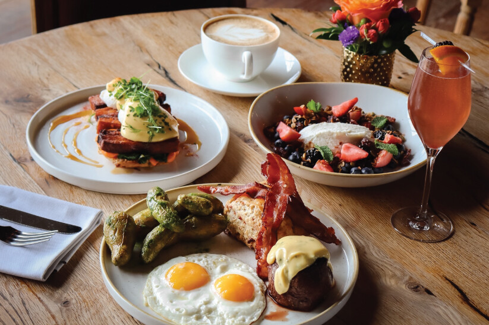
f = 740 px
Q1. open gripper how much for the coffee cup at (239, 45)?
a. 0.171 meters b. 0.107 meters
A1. b.

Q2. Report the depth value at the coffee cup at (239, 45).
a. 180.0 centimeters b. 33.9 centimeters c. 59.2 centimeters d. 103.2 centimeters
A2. d.

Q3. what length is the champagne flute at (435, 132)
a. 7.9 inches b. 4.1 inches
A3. a.

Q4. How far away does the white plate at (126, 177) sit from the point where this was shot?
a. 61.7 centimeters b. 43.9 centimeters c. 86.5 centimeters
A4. c.

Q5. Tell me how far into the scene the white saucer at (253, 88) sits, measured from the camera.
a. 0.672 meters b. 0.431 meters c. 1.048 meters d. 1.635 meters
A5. c.

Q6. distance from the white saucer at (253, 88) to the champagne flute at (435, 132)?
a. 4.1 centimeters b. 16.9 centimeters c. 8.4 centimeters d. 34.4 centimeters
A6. d.

